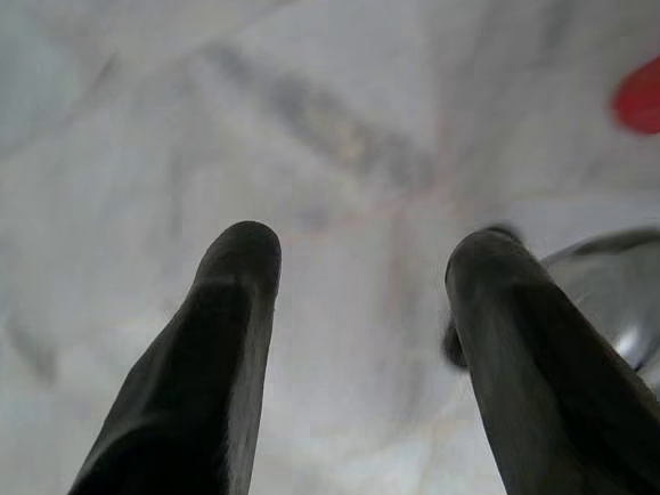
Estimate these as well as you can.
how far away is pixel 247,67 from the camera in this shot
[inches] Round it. Around 26 inches
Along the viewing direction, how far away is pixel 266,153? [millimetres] Around 662 millimetres
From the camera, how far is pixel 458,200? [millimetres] Around 626 millimetres
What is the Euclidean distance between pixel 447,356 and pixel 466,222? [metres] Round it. Around 0.18 metres
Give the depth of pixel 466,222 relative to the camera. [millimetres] Around 626 millimetres
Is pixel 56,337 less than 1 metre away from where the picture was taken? Yes
